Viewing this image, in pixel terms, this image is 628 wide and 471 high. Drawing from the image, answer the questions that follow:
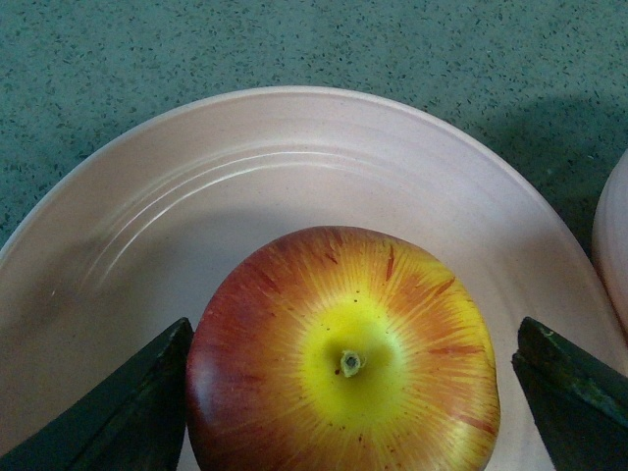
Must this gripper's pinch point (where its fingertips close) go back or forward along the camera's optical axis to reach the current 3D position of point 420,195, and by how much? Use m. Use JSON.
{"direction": "forward", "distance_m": 0.048}

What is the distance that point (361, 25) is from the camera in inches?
7.90

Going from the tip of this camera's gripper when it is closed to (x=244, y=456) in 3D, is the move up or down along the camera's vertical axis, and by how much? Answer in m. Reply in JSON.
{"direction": "down", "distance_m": 0.017}

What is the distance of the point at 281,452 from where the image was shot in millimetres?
69

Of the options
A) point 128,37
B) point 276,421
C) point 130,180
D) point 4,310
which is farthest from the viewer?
point 128,37

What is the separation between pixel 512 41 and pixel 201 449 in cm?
23.2

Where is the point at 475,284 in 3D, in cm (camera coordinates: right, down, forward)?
(5.9, 1.6, 14.3)

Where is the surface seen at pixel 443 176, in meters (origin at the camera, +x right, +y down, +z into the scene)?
(0.048, -0.024, 0.145)

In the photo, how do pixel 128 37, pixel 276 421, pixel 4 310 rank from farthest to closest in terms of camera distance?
pixel 128 37 → pixel 4 310 → pixel 276 421

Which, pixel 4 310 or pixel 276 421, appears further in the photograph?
pixel 4 310

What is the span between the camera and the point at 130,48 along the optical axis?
0.606ft

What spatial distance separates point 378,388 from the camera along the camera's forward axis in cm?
7.3

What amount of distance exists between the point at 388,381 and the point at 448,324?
0.056 ft

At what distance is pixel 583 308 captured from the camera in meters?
0.124

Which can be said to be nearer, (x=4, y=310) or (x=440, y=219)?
(x=4, y=310)

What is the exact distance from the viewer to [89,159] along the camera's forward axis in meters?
0.128

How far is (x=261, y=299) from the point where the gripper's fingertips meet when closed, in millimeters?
32

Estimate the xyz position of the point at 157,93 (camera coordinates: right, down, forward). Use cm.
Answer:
(-7.1, -6.7, 17.7)

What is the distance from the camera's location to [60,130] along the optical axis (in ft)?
0.546

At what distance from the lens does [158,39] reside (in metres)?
0.188

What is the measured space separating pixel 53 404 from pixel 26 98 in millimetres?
133

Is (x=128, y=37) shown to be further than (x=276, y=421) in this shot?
Yes

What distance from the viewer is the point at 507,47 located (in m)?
0.202

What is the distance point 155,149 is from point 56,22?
0.114 m

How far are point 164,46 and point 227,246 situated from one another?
0.364ft

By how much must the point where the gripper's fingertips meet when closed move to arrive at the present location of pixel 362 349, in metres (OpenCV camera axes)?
(0.001, 0.000, -0.026)
